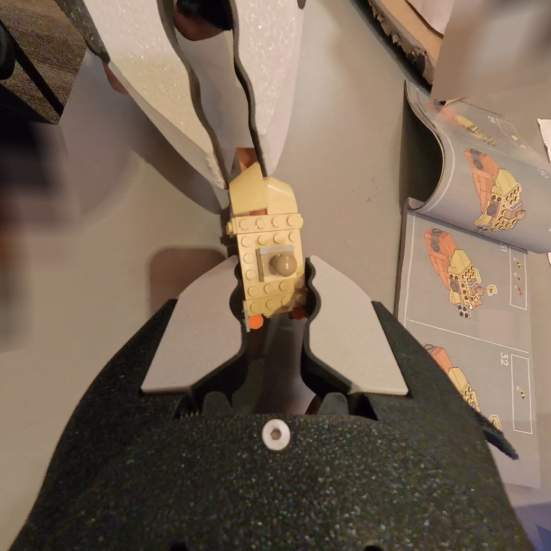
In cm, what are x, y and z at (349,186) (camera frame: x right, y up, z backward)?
(6.0, 7.3, -18.9)

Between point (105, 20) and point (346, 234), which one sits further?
point (346, 234)

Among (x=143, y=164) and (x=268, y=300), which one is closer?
(x=268, y=300)

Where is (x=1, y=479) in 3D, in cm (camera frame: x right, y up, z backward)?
(-13.0, -9.7, -11.0)

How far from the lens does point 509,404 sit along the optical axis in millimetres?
175

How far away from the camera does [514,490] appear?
0.164 m

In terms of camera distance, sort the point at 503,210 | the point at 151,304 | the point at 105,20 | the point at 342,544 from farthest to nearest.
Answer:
1. the point at 503,210
2. the point at 151,304
3. the point at 105,20
4. the point at 342,544

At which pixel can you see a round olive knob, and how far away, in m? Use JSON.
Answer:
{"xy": [283, 265], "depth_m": 0.095}

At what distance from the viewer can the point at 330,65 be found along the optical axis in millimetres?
212

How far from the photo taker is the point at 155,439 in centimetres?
4.8

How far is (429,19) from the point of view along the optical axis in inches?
9.63

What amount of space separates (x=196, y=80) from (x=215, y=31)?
6.2 cm

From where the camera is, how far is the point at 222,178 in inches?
4.21

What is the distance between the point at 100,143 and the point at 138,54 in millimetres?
102

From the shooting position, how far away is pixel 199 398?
0.210 feet

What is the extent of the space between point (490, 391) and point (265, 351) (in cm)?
17.5

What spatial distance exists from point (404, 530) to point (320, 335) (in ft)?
0.151

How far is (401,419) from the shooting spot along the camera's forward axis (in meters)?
0.056
